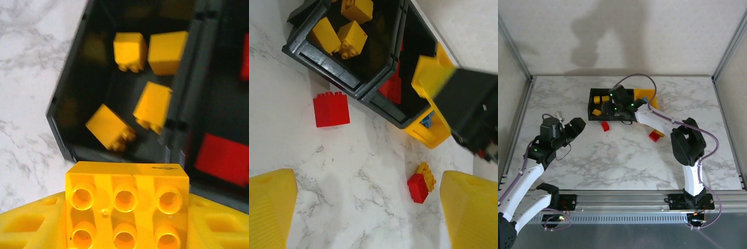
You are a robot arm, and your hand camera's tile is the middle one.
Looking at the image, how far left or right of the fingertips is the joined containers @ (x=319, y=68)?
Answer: Roughly 6.0 centimetres to the left for the joined containers @ (x=319, y=68).
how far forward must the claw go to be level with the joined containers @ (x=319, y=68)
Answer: 18.3 centimetres ahead.
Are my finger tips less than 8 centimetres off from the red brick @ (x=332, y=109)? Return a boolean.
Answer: false
